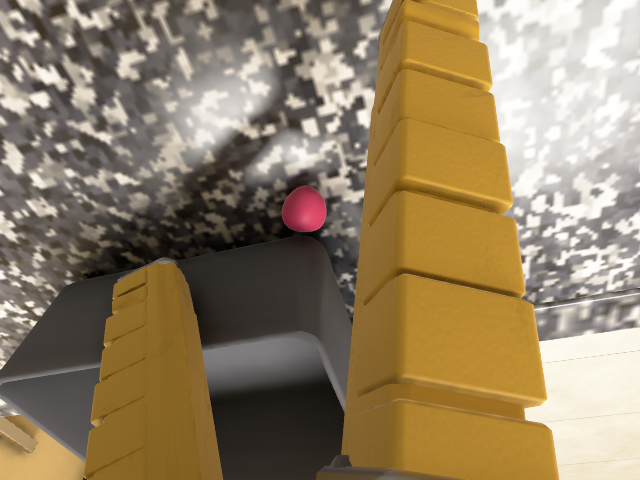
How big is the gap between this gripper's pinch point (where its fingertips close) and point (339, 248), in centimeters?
4.2

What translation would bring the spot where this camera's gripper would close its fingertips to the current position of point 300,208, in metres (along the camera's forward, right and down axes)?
(0.010, -0.013, -0.010)

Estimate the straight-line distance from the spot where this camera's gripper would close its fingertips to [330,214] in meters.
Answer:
0.032

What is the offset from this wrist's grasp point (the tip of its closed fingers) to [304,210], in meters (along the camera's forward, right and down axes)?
(0.010, -0.012, -0.009)

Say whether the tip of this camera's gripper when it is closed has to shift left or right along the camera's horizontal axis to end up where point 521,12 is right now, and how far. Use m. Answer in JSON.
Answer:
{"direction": "right", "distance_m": 0.056}

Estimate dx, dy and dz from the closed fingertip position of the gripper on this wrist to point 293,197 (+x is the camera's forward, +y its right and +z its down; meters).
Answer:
(0.013, -0.016, -0.015)

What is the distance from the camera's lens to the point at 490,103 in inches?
2.63

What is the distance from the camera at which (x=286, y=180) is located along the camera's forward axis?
6.41 inches

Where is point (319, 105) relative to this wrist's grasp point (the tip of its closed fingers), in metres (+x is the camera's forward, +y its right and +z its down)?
(0.003, -0.006, -0.046)

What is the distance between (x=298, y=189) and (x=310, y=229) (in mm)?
16

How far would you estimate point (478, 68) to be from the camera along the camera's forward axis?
71 millimetres

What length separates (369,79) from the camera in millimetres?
138

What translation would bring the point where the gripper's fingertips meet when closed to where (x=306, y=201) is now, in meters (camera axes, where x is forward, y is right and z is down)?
(0.011, -0.011, -0.013)

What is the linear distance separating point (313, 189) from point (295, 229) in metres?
0.017

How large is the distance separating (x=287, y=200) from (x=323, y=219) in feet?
0.052

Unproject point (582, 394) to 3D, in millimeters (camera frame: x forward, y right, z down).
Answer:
(1804, 1167, 687)

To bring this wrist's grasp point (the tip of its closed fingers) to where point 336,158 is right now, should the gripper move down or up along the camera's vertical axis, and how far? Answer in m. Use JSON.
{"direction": "up", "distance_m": 0.030}

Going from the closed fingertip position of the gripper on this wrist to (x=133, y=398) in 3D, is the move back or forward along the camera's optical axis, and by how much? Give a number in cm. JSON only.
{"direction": "back", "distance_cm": 4.4}

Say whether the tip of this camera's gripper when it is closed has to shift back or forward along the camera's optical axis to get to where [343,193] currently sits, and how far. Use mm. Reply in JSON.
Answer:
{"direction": "forward", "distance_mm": 24}

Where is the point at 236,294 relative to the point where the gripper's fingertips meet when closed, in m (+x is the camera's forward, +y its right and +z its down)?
(0.008, -0.037, 0.022)
